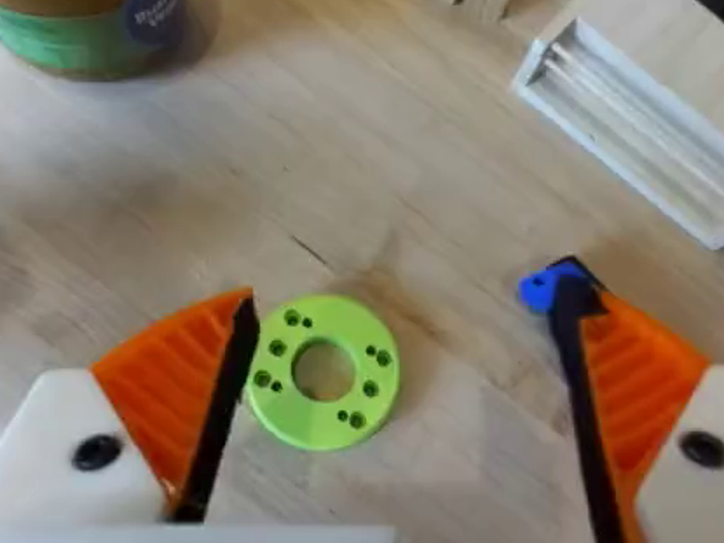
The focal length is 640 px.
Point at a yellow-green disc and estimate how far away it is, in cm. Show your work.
Location: (321, 369)
Opposite edges: (322, 295), (322, 449)
Span in pixels = 449 - 295 = 154 px
True span ≈ 9.0 cm
Distance = focal length * true span / span in pixels = 640 * 9.0 / 154 = 37.4 cm
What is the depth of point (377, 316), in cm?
38.4
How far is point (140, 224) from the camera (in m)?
0.406
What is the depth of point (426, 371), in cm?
39.7
